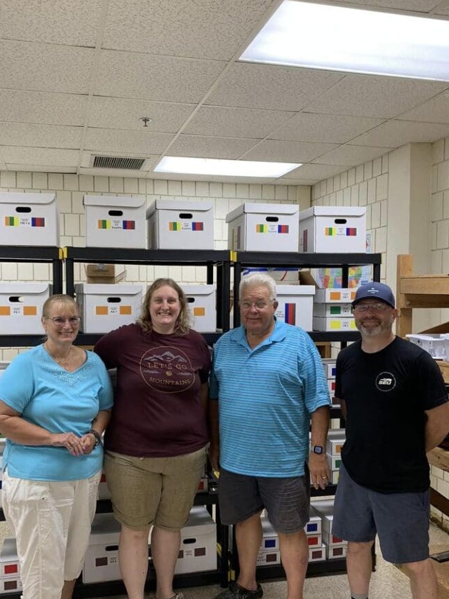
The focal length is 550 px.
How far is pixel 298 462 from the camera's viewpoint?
2.56m

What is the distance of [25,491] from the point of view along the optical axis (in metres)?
2.22

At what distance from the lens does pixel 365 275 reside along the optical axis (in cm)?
484

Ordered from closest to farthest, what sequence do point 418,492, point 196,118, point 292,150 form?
point 418,492 < point 196,118 < point 292,150

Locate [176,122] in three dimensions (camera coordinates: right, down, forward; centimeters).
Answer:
(-34, -126, 401)

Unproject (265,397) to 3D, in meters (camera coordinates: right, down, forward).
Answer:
(0.19, 0.45, 2.53)

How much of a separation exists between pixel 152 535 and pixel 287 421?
924 millimetres

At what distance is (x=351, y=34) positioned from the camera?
2743 mm

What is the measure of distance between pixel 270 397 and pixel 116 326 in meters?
0.91

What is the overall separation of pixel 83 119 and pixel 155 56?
119 cm

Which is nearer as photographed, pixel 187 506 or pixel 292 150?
pixel 187 506

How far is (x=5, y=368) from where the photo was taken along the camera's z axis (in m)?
2.79

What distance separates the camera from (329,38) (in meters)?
2.79

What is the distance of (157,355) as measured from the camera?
100 inches

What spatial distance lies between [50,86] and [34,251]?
116cm

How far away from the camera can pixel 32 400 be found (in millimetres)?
2276

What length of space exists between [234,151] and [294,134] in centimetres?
69

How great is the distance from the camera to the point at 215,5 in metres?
2.43

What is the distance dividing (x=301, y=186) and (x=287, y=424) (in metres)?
4.42

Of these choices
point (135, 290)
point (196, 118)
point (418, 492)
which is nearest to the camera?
point (418, 492)

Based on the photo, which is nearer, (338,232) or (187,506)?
(187,506)

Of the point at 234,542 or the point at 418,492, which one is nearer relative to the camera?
the point at 418,492

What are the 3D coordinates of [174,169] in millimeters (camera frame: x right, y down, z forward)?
(-502, -1304, 5617)
